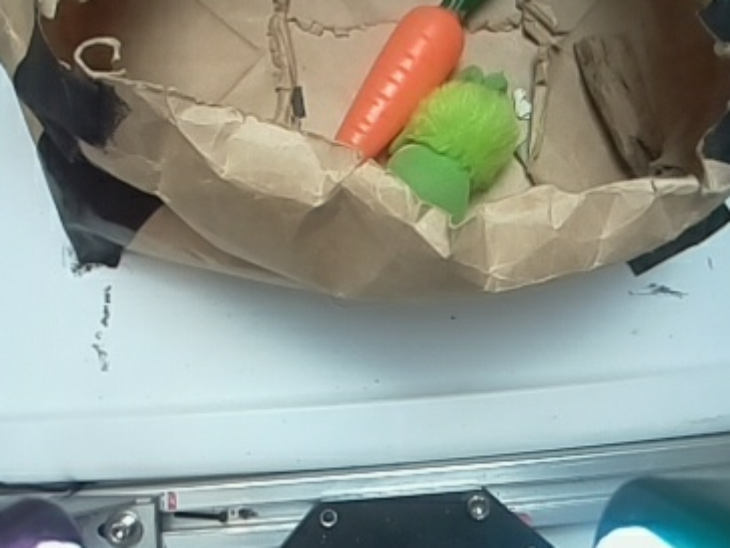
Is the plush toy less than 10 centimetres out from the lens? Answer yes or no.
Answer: No.
